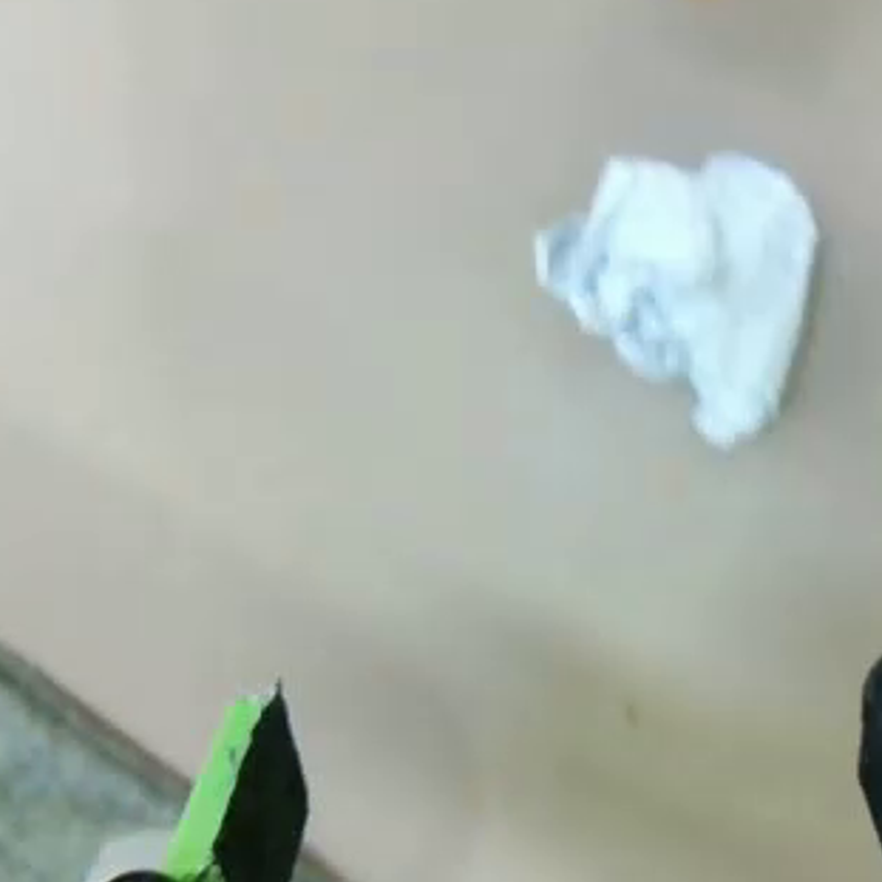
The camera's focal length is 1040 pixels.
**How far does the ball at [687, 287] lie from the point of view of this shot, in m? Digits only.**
0.198

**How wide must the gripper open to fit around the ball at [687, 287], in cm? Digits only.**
5.3

